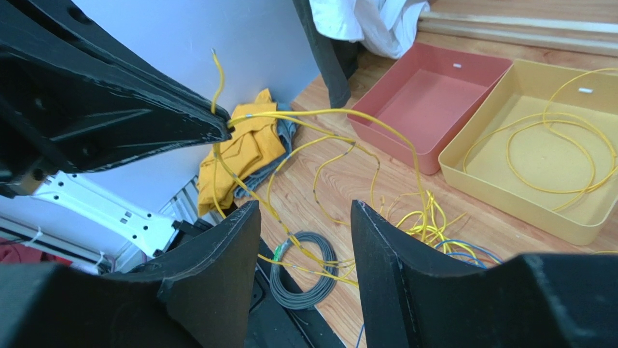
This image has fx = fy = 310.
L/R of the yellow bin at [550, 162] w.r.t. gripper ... right
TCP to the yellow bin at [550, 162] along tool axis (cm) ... 19
